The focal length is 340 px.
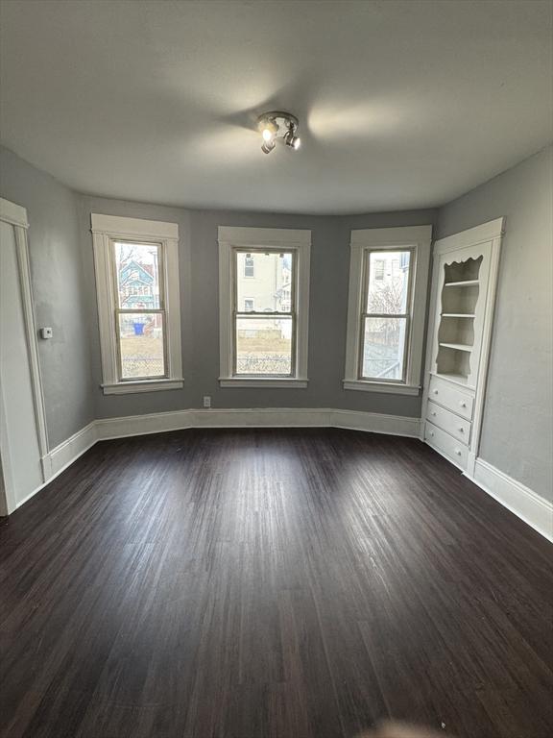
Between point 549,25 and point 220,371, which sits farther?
point 220,371

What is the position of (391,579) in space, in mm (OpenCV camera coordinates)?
(637, 1170, 1912)

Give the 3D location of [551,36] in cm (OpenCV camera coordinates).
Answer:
(111, -134, 139)

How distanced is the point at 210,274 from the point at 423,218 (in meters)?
2.46

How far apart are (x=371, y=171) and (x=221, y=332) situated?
2.30m

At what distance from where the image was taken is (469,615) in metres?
1.70

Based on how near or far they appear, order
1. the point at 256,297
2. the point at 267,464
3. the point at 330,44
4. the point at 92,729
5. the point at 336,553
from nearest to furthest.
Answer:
1. the point at 92,729
2. the point at 330,44
3. the point at 336,553
4. the point at 267,464
5. the point at 256,297

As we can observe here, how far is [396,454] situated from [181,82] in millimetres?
3480

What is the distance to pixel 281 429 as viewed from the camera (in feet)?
14.3

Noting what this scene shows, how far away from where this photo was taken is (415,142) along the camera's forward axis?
2248mm

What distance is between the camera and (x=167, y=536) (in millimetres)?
2246

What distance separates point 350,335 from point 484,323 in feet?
4.91

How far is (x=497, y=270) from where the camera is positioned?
2846 mm

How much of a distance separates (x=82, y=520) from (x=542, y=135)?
3.97 m

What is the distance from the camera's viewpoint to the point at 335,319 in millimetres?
4203

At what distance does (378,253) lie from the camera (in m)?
4.03

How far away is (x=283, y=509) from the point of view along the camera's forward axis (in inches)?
102

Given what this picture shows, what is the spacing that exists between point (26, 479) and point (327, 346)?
3.24 meters

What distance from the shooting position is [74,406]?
11.2 feet

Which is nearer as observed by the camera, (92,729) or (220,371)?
(92,729)

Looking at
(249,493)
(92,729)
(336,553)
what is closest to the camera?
(92,729)

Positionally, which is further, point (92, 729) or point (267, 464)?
point (267, 464)

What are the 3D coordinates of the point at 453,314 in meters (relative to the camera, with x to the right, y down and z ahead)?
(1.77, -0.54, 3.44)
